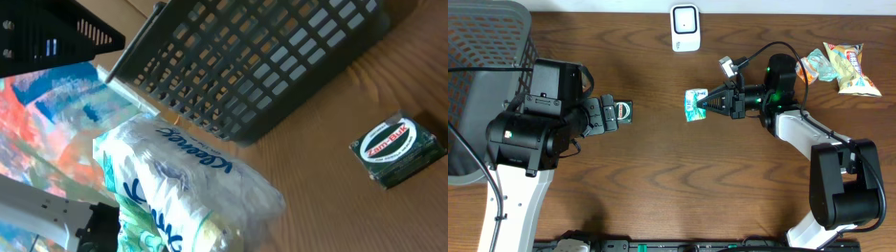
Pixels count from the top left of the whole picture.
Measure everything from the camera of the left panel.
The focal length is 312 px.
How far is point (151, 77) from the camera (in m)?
0.500
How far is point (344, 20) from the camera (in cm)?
44.2
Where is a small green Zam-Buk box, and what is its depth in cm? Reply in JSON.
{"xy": [397, 150], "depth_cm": 29.2}
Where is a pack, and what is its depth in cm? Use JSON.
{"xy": [181, 199], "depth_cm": 6.7}
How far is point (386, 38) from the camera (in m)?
0.452
